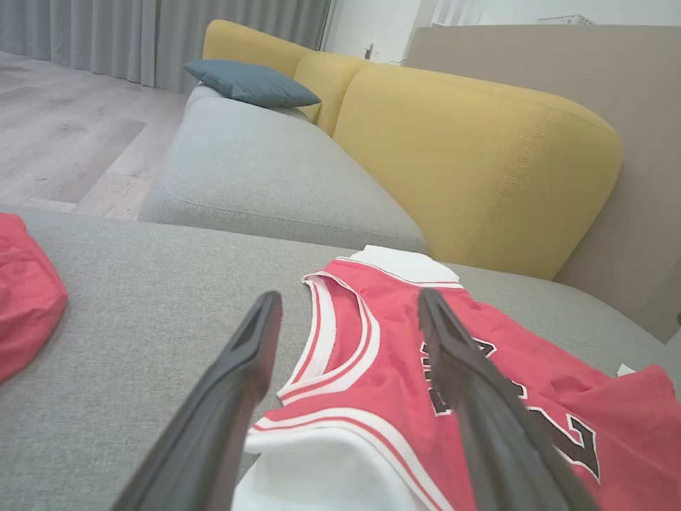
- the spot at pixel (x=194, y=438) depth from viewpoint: 5.9 centimetres
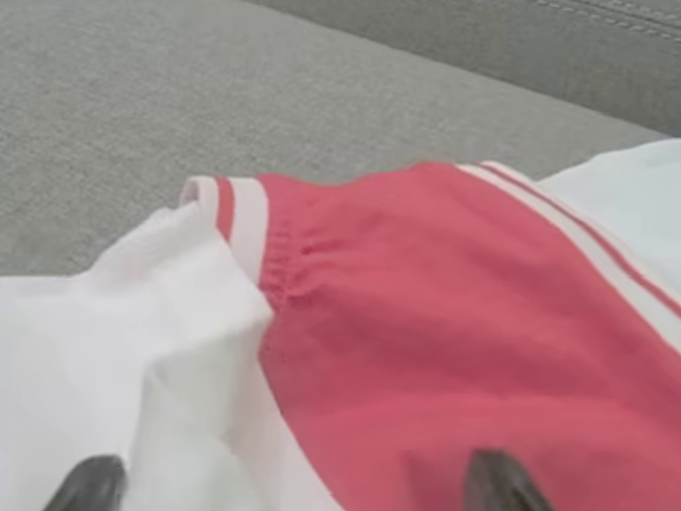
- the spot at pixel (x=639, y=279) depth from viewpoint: 19.1 centimetres
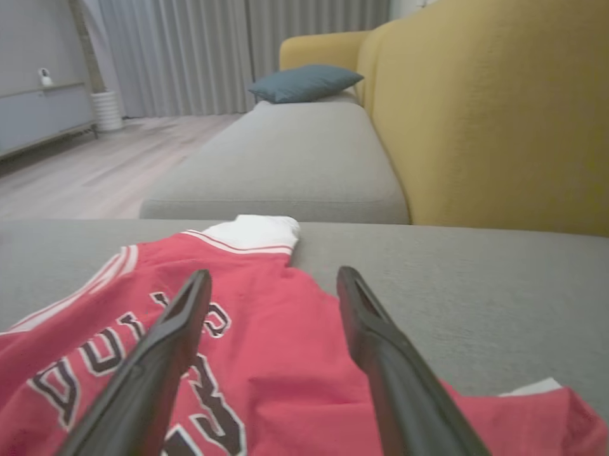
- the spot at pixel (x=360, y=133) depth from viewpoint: 97.0 centimetres
